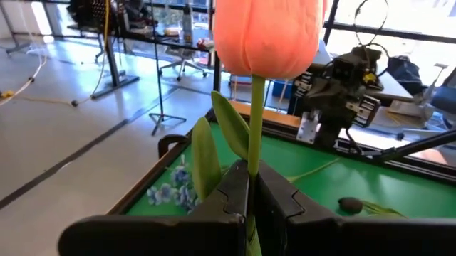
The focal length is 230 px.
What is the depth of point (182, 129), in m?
2.16
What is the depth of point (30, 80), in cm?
276.1
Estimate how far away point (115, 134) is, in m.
2.05
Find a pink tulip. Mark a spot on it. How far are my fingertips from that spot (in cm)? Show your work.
Where the fingertips would meet: pixel (251, 170), depth ≈ 11.0 cm
Pink tulip: pixel (266, 29), depth ≈ 7.4 cm
Forward = object depth - fingertip depth = 7.4 - 11.0 = -3.6 cm
Right of the fingertips ≈ 0.2 cm
Down from the fingertips ≈ -5.2 cm
Distance = sqrt(forward^2 + right^2 + down^2) = sqrt((-3.6)^2 + 0.2^2 + (-5.2)^2) = 6.3 cm
